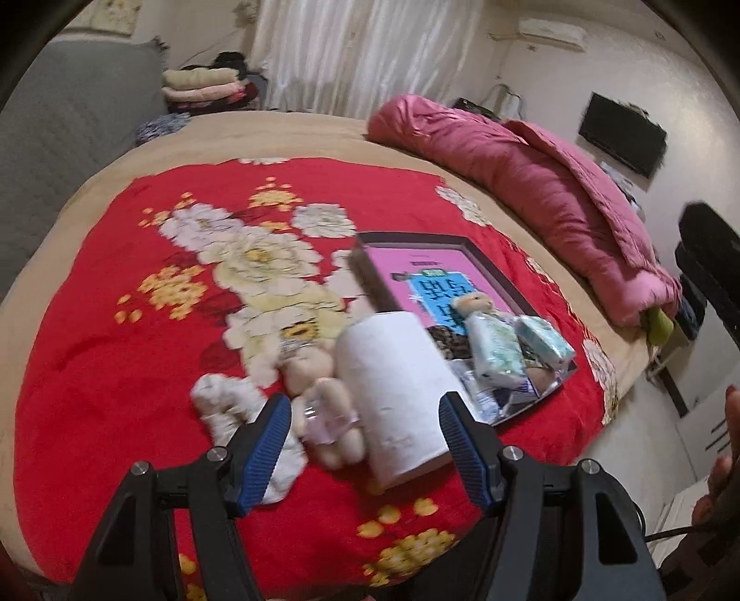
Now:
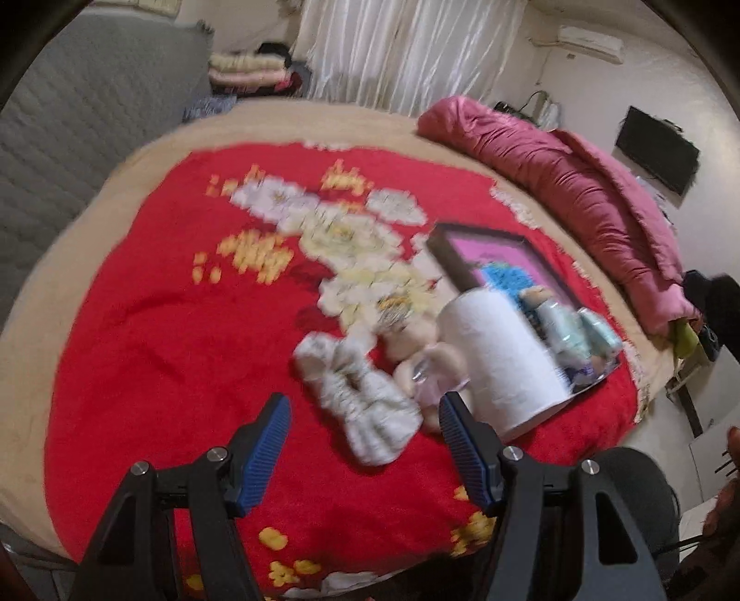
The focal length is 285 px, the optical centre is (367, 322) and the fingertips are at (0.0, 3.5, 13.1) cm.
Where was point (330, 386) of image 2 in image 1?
[219, 426]
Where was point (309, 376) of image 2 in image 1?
[203, 415]
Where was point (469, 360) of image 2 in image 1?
[357, 398]
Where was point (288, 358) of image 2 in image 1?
[188, 398]
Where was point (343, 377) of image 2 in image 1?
[232, 417]
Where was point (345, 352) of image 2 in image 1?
[228, 394]
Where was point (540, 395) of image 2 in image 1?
[434, 439]
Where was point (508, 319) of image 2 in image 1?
[409, 346]
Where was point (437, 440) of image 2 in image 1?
[335, 477]
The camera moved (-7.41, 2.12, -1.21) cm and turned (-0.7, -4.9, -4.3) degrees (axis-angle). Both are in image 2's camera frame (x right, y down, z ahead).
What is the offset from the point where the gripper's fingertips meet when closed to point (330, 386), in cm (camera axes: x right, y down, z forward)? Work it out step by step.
Match in image 1: (219, 426)
Lens distortion: too large to triangulate
Depth ≈ 20.6 cm
Right of the camera = (x - centre x) * depth / focal length = (330 - 367) * 20.6 / 285 = -2.7 cm
Down from the camera = (y - centre y) * depth / focal length = (386 - 322) * 20.6 / 285 = 4.6 cm
From the fingertips = (right, down, depth) - fingertips = (-2.7, 4.6, 20.6) - (0.0, 3.5, 13.1) = (-2.7, 1.1, 7.5) cm
Between the fingers? no
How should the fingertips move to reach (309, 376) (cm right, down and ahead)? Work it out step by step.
Match in image 1: (203, 415)
Lens distortion: too large to triangulate
Depth ≈ 21.6 cm
Right of the camera = (x - centre x) * depth / focal length = (309 - 367) * 21.6 / 285 = -4.4 cm
Down from the camera = (y - centre y) * depth / focal length = (376 - 322) * 21.6 / 285 = 4.1 cm
From the fingertips = (right, down, depth) - fingertips = (-4.4, 4.1, 21.6) - (0.0, 3.5, 13.1) = (-4.4, 0.6, 8.5) cm
Between the fingers? no
